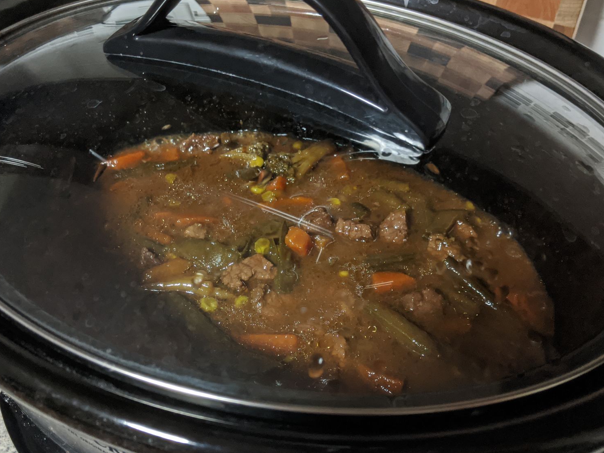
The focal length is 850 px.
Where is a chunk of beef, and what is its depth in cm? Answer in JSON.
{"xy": [248, 273], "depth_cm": 38.0}
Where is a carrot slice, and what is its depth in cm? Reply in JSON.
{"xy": [184, 218], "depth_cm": 40.8}
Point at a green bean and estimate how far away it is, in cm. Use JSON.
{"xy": [191, 288], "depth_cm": 37.6}
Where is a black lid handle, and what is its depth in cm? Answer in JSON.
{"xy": [334, 12], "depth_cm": 38.9}
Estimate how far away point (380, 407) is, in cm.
32.2
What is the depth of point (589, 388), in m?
0.33
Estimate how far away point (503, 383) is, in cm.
33.5
